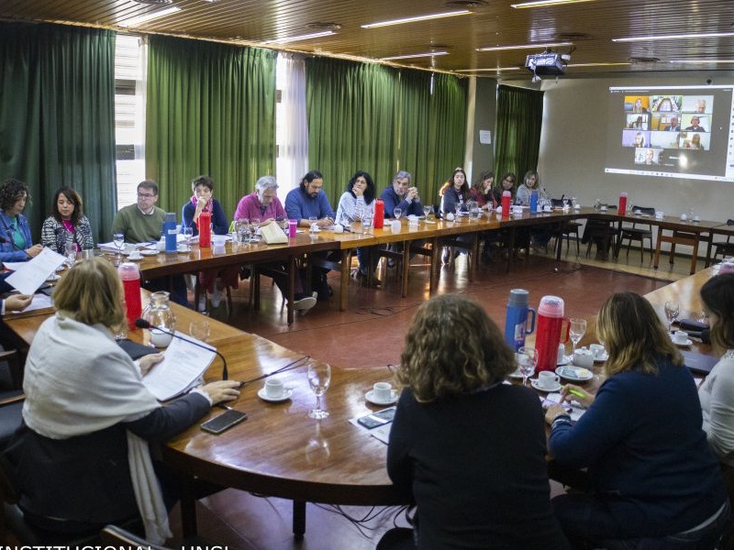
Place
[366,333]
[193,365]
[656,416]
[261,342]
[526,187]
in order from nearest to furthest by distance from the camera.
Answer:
[656,416]
[193,365]
[261,342]
[366,333]
[526,187]

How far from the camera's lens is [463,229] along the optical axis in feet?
22.8

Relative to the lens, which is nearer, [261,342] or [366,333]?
[261,342]

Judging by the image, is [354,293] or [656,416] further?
[354,293]

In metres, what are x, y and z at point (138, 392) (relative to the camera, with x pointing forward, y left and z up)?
(1.87, 0.65, -0.33)

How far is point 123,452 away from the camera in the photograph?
1887 millimetres

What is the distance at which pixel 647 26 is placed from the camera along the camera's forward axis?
5.46m

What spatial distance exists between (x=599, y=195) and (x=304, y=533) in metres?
9.50

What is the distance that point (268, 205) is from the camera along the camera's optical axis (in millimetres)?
6173

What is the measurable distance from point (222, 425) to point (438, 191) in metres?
8.79

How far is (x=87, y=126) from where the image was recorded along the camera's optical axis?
246 inches

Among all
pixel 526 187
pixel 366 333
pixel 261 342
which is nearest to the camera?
pixel 261 342

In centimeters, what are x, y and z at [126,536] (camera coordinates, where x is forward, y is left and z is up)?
(137, 50, -54)

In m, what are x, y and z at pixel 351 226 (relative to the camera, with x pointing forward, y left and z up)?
(6.39, 0.15, 0.46)

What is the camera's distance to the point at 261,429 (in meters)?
2.06

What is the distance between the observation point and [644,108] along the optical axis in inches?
401

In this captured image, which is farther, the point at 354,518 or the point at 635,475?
the point at 354,518

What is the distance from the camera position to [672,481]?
1804 millimetres

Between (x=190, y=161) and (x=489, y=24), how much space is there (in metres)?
3.45

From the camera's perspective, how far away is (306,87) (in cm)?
829

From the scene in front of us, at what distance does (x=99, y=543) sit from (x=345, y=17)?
15.2 ft

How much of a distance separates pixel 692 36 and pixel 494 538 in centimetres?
580

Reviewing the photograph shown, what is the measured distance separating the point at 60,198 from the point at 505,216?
15.9ft
